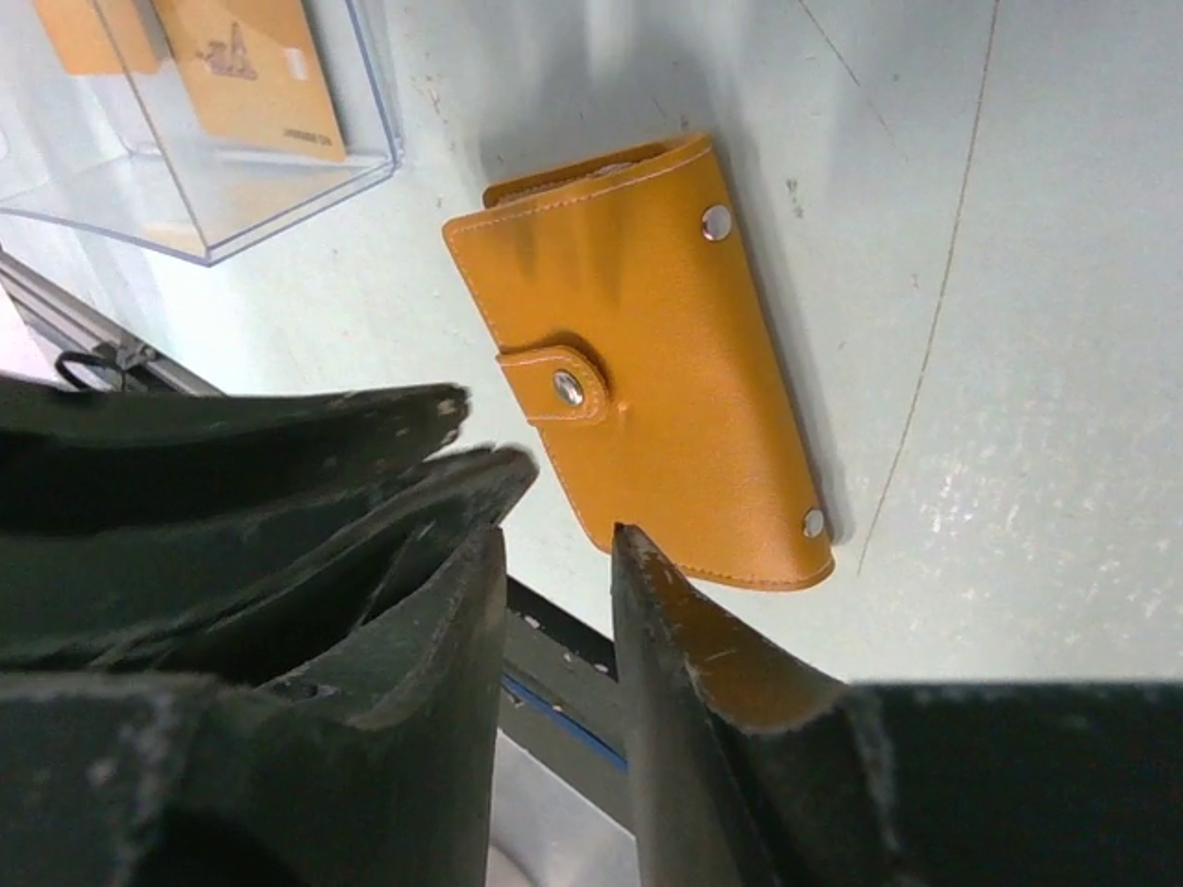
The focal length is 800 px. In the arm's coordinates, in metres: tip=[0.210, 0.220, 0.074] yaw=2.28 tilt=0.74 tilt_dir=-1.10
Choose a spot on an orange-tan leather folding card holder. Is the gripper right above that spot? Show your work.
Orange-tan leather folding card holder: pixel (601, 250)
Going straight down, the gripper lands at: (708, 413)
Error right in the picture ≈ -0.029 m
Error up in the picture ≈ 0.031 m
Picture right, in the arm's axes = (cos(yaw), sin(yaw)) = (cos(2.28), sin(2.28)) = (-0.651, 0.759)
Picture up, in the arm's axes = (-sin(yaw), cos(yaw)) = (-0.759, -0.651)
Move = error right × picture right + error up × picture up = -0.029 × (-0.651, 0.759) + 0.031 × (-0.759, -0.651) = (-0.005, -0.042) m
Goal = tip + move = (0.210, 0.220) + (-0.005, -0.042) = (0.205, 0.178) m
Distance to move = √((-0.005)² + (-0.042)²) = 0.042 m
Lined up (within 0.02 m)? 0.042 ≥ 0.02, so no
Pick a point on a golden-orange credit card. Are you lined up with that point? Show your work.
Golden-orange credit card: pixel (241, 41)
Going straight down, the gripper lands at: (708, 413)
Error right in the picture ≈ -0.175 m
Error up in the picture ≈ 0.046 m
Picture right, in the arm's axes = (cos(yaw), sin(yaw)) = (cos(2.28), sin(2.28)) = (-0.651, 0.759)
Picture up, in the arm's axes = (-sin(yaw), cos(yaw)) = (-0.759, -0.651)
Move = error right × picture right + error up × picture up = -0.175 × (-0.651, 0.759) + 0.046 × (-0.759, -0.651) = (0.079, -0.163) m
Goal = tip + move = (0.210, 0.220) + (0.079, -0.163) = (0.289, 0.057) m
Distance to move = √(0.079² + (-0.163)²) = 0.181 m
Lined up (within 0.02 m)? 0.181 ≥ 0.02, so no
